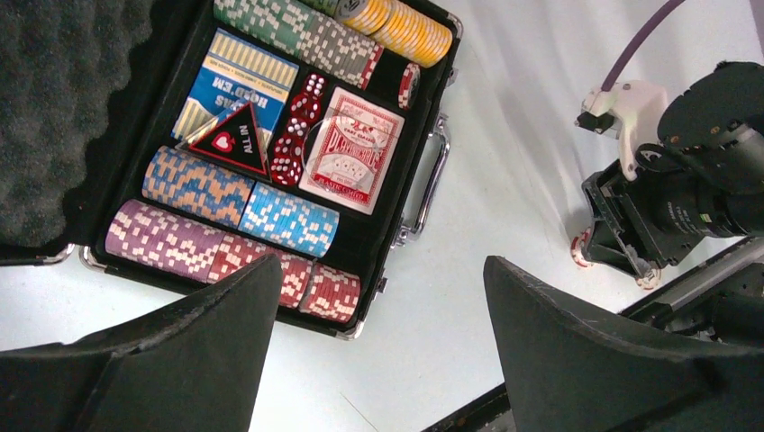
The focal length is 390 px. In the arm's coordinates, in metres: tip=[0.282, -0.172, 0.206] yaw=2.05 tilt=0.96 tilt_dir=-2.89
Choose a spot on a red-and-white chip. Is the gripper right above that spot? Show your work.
Red-and-white chip: at (335, 285)
Going straight down, the gripper lands at: (319, 247)
Error right in the picture ≈ 0.012 m
Error up in the picture ≈ -0.029 m
Picture right, in the arm's axes = (cos(yaw), sin(yaw)) = (cos(2.05), sin(2.05)) = (-0.461, 0.887)
Picture up, in the arm's axes = (-sin(yaw), cos(yaw)) = (-0.887, -0.461)
Move = error right · picture right + error up · picture up = 0.012 · (-0.461, 0.887) + (-0.029) · (-0.887, -0.461) = (0.020, 0.024) m
Goal = tip + move = (0.282, -0.172) + (0.020, 0.024) = (0.302, -0.148) m
Distance to move = √(0.020² + 0.024²) = 0.031 m
Lined up (within 0.02 m)? 0.031 ≥ 0.02, so no
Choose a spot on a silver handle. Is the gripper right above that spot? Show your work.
Silver handle: at (409, 231)
Going straight down, the gripper lands at: (319, 247)
Error right in the picture ≈ 0.082 m
Error up in the picture ≈ 0.013 m
Picture right, in the arm's axes = (cos(yaw), sin(yaw)) = (cos(2.05), sin(2.05)) = (-0.461, 0.887)
Picture up, in the arm's axes = (-sin(yaw), cos(yaw)) = (-0.887, -0.461)
Move = error right · picture right + error up · picture up = 0.082 · (-0.461, 0.887) + 0.013 · (-0.887, -0.461) = (-0.049, 0.067) m
Goal = tip + move = (0.282, -0.172) + (-0.049, 0.067) = (0.233, -0.105) m
Distance to move = √((-0.049)² + 0.067²) = 0.083 m
Lined up (within 0.02 m)? 0.083 ≥ 0.02, so no
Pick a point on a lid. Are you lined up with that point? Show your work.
Lid: at (113, 40)
Going straight down, the gripper lands at: (319, 247)
Error right in the picture ≈ -0.132 m
Error up in the picture ≈ 0.132 m
Picture right, in the arm's axes = (cos(yaw), sin(yaw)) = (cos(2.05), sin(2.05)) = (-0.461, 0.887)
Picture up, in the arm's axes = (-sin(yaw), cos(yaw)) = (-0.887, -0.461)
Move = error right · picture right + error up · picture up = -0.132 · (-0.461, 0.887) + 0.132 · (-0.887, -0.461) = (-0.056, -0.178) m
Goal = tip + move = (0.282, -0.172) + (-0.056, -0.178) = (0.226, -0.350) m
Distance to move = √((-0.056)² + (-0.178)²) = 0.187 m
Lined up (within 0.02 m)? 0.187 ≥ 0.02, so no
